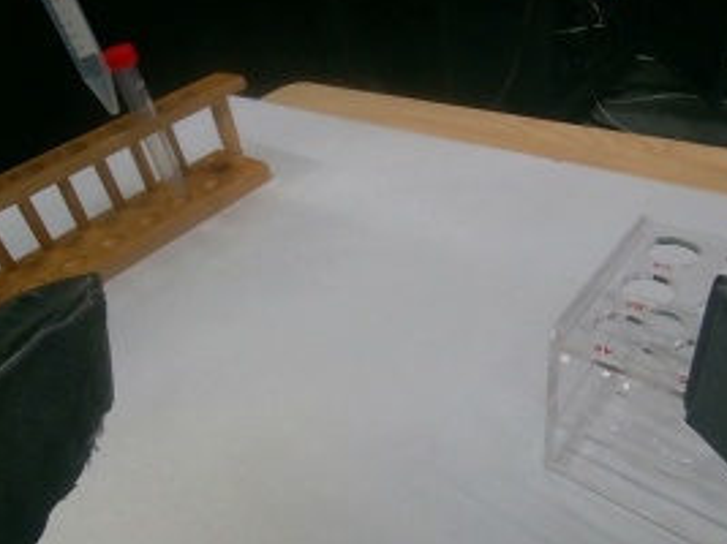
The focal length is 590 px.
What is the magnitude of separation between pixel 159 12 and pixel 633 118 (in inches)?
53.52

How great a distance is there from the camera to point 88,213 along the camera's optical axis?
0.477 m

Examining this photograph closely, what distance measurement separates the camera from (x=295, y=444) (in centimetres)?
26.4

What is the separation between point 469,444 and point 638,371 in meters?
0.090

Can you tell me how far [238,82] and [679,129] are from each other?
5.302ft

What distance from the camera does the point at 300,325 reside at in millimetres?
328

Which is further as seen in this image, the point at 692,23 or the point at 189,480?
the point at 692,23

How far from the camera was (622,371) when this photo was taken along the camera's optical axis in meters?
0.183

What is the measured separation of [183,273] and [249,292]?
0.058 meters

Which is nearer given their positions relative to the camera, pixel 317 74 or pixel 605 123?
pixel 317 74

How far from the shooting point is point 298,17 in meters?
1.569

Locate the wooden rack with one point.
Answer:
[88,194]

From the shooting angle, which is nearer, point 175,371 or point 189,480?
point 189,480

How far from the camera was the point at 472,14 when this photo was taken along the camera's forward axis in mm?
1470

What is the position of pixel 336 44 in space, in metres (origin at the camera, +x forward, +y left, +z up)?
(1.601, 0.076, 0.621)

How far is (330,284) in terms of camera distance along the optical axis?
353mm

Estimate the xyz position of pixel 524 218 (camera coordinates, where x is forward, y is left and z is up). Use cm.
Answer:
(37.3, -10.0, 3.3)

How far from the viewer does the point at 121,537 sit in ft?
0.789
